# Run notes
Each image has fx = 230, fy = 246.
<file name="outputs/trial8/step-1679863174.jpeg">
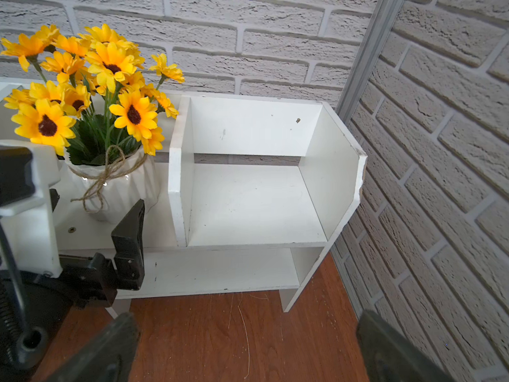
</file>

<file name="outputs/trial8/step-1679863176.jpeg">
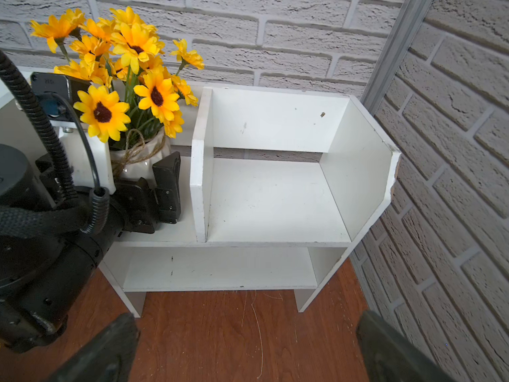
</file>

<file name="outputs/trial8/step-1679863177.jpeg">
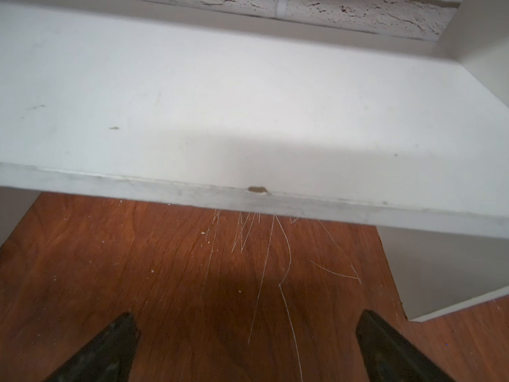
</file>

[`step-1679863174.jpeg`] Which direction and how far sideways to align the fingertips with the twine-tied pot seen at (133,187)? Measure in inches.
5.2 in left.
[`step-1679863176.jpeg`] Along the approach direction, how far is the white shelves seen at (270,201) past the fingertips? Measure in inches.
Roughly 8.6 in.
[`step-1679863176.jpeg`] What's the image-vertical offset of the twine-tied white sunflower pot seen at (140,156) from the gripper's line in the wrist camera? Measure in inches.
0.9 in up.
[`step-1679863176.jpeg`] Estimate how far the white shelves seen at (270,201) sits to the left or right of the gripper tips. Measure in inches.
0.9 in right.
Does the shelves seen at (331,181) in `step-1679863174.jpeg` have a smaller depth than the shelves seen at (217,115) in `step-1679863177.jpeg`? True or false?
False.
